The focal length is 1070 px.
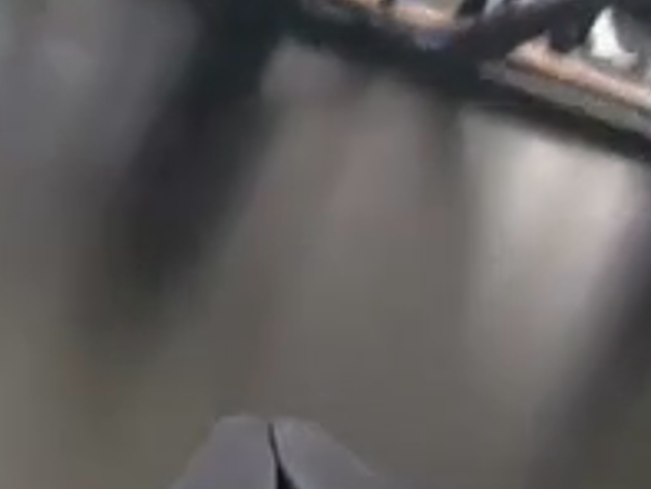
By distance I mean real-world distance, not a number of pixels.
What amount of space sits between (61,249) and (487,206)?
0.25 meters

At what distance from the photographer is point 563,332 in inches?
17.94

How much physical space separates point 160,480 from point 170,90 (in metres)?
0.28

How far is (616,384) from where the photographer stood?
0.43m

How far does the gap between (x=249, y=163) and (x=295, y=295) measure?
104mm

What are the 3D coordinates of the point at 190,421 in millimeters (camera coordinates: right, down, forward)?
(-41, 52, 312)

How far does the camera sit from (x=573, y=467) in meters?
0.37

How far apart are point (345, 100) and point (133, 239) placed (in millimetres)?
242

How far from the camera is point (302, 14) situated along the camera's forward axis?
717 millimetres

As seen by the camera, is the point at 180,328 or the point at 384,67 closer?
the point at 180,328

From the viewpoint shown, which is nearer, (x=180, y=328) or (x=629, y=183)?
(x=180, y=328)

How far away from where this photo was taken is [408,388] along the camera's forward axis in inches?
14.61

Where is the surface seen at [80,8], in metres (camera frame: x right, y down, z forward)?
(-0.134, -0.129, 0.576)

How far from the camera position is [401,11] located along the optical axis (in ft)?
2.45

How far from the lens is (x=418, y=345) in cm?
40.1

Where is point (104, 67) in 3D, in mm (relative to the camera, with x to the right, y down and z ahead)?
(-109, -86, 518)

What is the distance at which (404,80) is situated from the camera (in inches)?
26.36

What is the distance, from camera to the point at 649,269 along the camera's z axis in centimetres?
55.1

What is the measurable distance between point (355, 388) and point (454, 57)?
16.74 inches

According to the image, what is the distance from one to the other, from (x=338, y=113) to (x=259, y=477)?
501 millimetres
